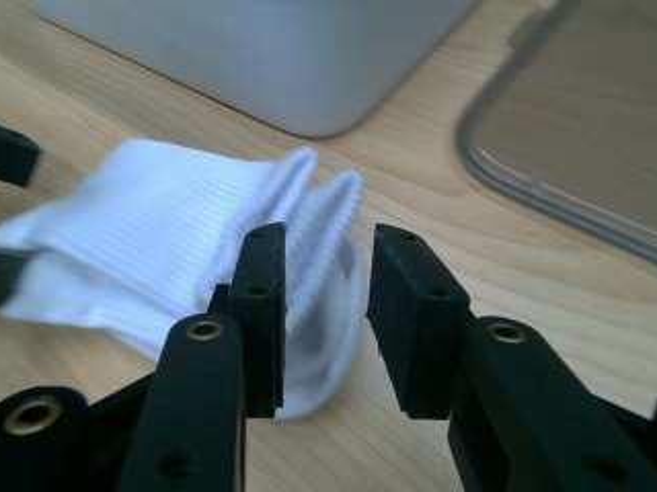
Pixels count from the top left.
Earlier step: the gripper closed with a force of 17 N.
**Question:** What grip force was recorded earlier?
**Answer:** 17 N

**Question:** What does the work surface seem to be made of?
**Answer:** It seems to be made of light-coloured wood or a wood-look material.

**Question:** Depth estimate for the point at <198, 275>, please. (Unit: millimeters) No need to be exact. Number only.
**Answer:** 164

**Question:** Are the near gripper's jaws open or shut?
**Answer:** Open

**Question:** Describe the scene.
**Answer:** A folded white ribbed fabric item lies on a pale wood-grain surface, in front of and partly behind black gripper jaws. A smooth grey object with a rounded corner is at the top, and a see-through, brownish flat item with a grey rim is at the right. Part of another black device shows at the left edge.

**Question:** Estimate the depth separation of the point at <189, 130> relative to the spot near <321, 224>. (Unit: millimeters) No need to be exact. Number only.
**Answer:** 55

